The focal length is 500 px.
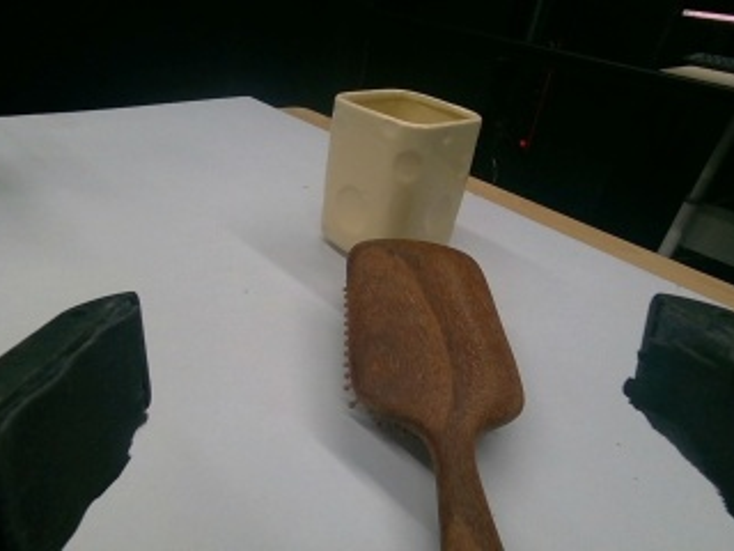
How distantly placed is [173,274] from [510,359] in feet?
0.70

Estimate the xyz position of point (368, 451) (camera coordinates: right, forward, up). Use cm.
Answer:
(0.0, 22.6, -8.0)

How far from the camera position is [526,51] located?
1.22 metres

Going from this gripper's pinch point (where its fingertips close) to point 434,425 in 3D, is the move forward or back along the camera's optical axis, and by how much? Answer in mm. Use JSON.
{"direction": "forward", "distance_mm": 90}

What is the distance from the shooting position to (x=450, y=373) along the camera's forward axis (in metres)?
0.22

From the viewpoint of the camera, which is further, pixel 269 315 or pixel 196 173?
pixel 196 173

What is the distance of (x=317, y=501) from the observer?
0.20 metres

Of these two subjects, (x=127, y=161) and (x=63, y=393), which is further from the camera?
(x=127, y=161)

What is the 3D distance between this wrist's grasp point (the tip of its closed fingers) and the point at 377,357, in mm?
116

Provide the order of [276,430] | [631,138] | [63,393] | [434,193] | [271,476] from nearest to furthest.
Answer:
1. [63,393]
2. [271,476]
3. [276,430]
4. [434,193]
5. [631,138]

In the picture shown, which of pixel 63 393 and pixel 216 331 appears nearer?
pixel 63 393

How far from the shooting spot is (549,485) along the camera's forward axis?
223 mm

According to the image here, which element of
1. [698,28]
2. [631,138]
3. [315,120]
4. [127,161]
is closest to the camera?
[127,161]

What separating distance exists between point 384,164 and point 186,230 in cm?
16.1

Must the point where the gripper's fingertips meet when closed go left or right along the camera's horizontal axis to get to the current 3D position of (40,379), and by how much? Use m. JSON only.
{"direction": "left", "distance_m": 0.045}

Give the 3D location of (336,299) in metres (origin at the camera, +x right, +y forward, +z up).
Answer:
(-0.020, 0.322, -0.016)

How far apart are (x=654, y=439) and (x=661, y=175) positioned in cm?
177.7

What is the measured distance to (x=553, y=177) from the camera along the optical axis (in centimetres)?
194.6

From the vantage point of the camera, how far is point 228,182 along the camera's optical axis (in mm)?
453

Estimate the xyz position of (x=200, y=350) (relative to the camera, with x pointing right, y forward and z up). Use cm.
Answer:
(-8.9, 26.4, -4.0)

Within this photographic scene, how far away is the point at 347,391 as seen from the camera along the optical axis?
10.04 inches

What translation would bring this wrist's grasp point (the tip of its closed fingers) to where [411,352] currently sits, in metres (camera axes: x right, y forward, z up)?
(0.016, 0.113, -0.028)

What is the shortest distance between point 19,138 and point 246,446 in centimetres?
42.7

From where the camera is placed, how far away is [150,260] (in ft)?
1.08

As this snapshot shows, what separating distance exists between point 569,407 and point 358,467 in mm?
123

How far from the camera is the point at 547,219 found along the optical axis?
52.9 cm

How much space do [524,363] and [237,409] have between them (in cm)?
16.5
